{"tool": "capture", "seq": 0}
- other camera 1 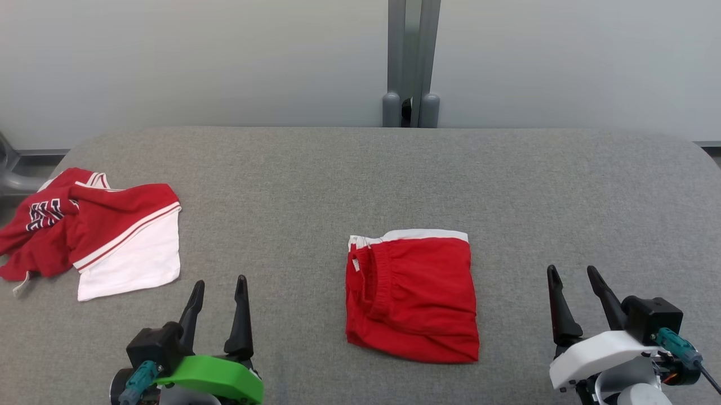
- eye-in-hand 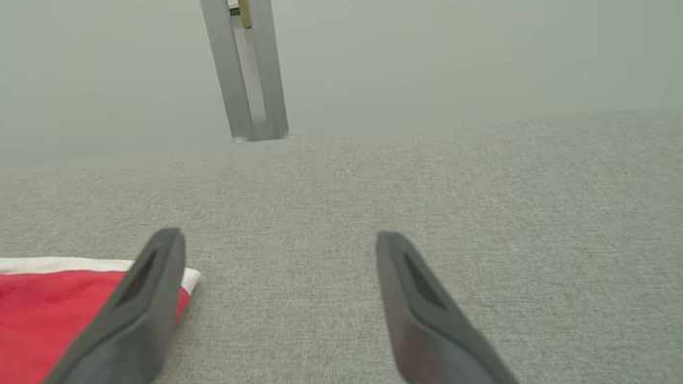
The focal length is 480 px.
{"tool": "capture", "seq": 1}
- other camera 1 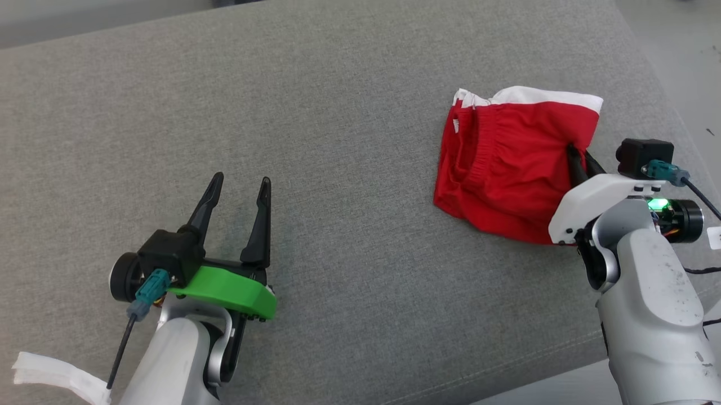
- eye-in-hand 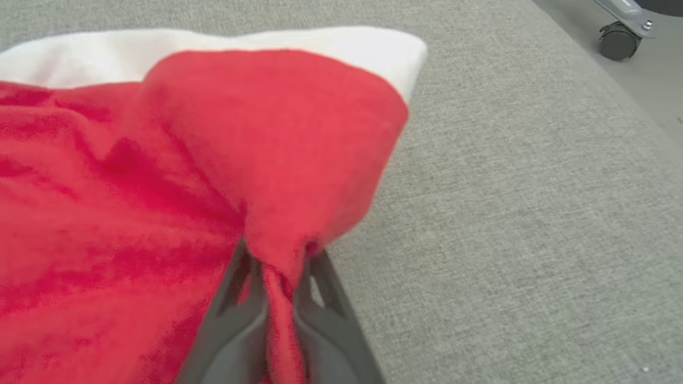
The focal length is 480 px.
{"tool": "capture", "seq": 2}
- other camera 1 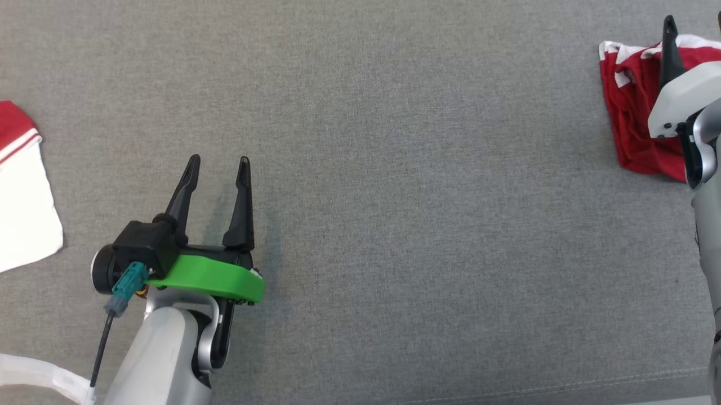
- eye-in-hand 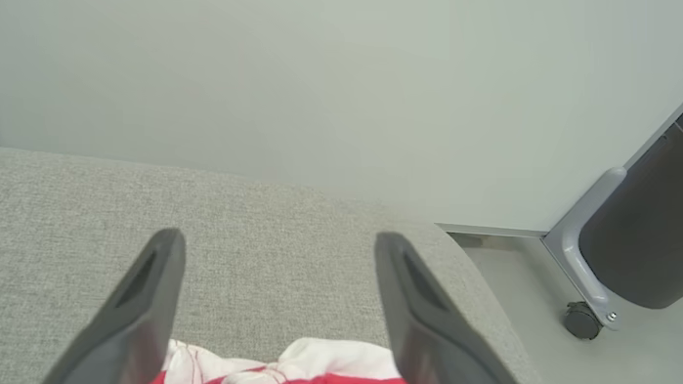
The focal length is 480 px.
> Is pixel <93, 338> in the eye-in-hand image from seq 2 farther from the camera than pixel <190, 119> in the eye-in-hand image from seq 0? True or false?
false
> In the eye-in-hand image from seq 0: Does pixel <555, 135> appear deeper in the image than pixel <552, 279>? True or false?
true
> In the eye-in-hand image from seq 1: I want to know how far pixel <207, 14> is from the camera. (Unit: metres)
0.233
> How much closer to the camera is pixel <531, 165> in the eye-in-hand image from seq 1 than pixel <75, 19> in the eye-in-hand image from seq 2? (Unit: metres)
0.253
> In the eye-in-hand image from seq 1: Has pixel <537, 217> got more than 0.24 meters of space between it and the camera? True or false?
false
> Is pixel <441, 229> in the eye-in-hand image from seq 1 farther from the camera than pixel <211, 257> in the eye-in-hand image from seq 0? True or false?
false
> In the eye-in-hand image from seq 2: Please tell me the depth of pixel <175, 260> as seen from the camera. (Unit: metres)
0.094
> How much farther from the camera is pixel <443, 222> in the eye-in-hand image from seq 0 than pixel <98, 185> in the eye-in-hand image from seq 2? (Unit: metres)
0.052
